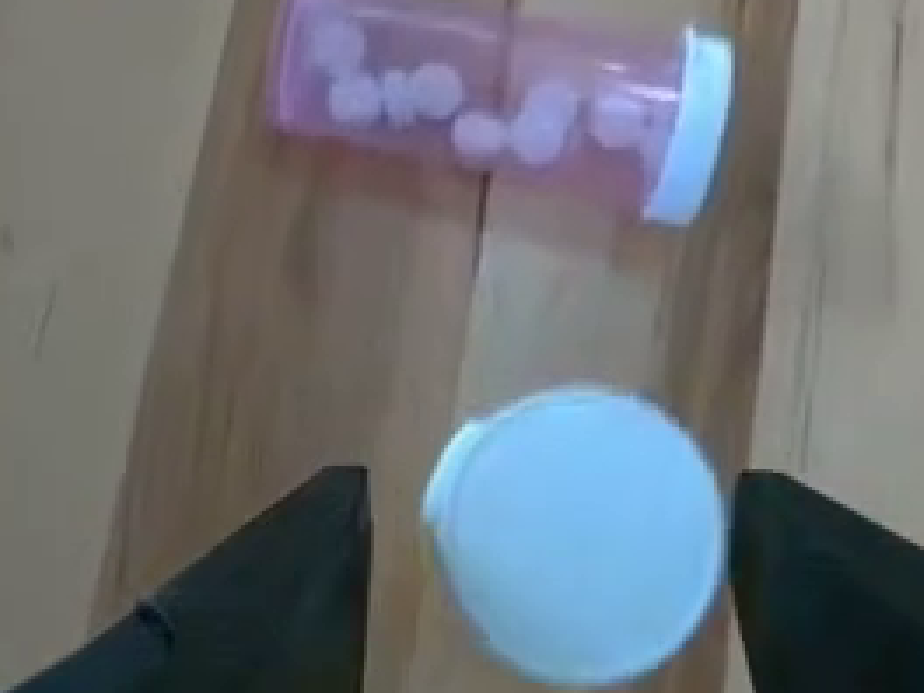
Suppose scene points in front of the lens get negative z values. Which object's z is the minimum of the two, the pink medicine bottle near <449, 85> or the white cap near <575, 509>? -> The pink medicine bottle.
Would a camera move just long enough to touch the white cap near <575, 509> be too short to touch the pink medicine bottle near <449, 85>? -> Yes.
